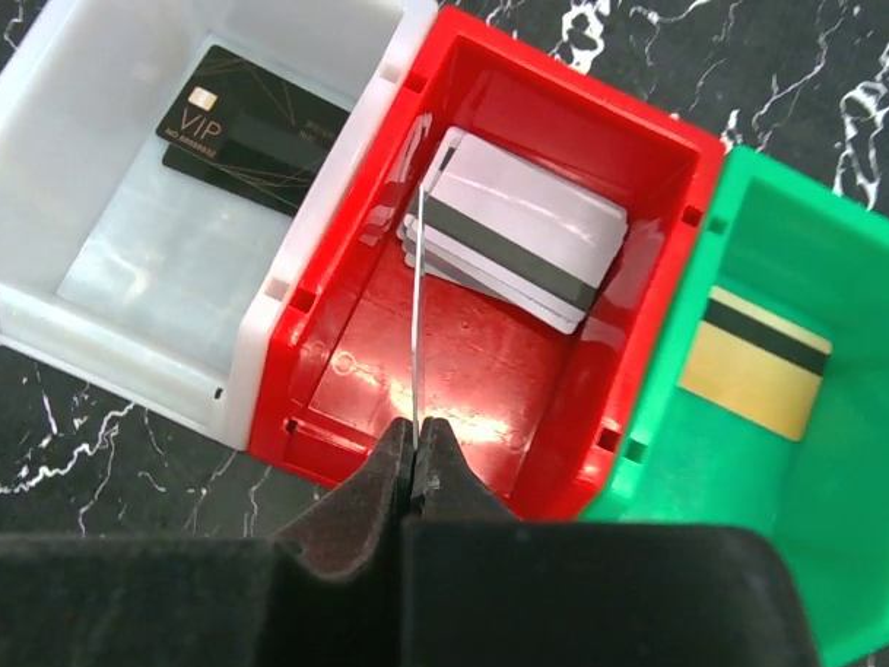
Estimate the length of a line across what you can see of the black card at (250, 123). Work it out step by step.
Real size ≈ 6.0 cm
Edge pixels: (219, 187), (275, 76)
Apparent size = sqrt((275 - 219)^2 + (187 - 76)^2) = 124 px
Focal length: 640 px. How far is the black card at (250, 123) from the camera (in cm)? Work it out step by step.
Depth = focal length * real size / apparent size = 640 * 6.0 / 124 = 31.0 cm
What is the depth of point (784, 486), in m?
0.298
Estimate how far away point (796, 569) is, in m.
0.272
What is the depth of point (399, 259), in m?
0.292
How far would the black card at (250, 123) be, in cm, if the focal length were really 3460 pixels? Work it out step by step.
Depth = focal length * real size / apparent size = 3460 * 6.0 / 124 = 167.4 cm
